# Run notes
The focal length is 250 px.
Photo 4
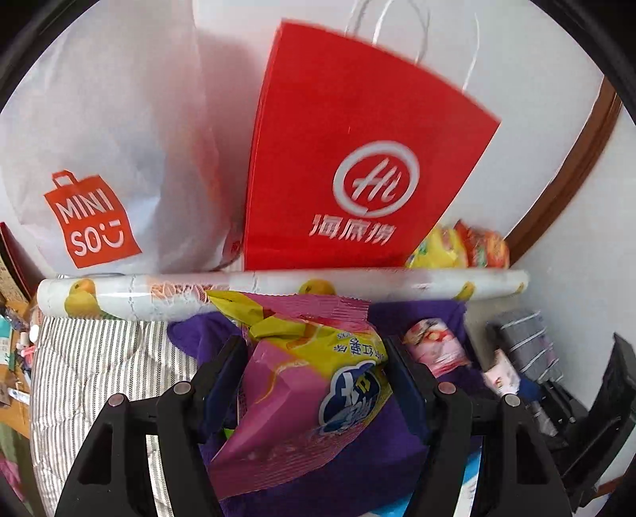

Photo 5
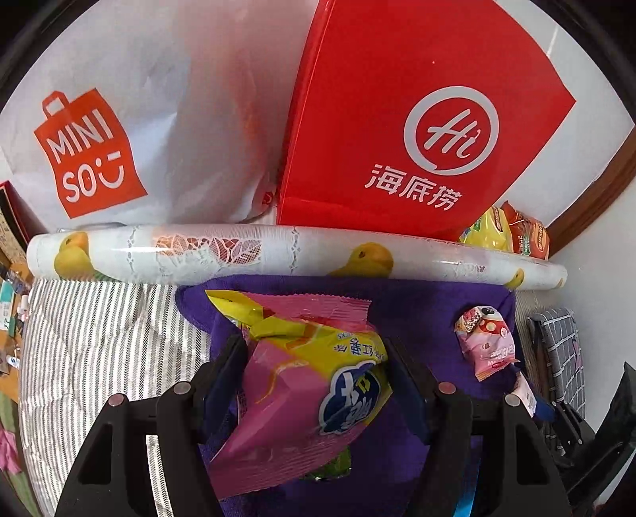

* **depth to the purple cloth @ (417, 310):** 9 in
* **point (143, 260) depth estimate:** 6 in
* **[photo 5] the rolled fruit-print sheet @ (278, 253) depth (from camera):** 7 in
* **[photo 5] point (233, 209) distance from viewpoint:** 8 in
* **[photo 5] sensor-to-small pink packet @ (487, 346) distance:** 7 in
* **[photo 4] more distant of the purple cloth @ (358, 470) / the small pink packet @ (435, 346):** the small pink packet
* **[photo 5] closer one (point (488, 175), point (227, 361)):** point (227, 361)
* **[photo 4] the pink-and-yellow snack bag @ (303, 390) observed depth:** 3 in
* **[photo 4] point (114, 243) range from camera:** 6 in
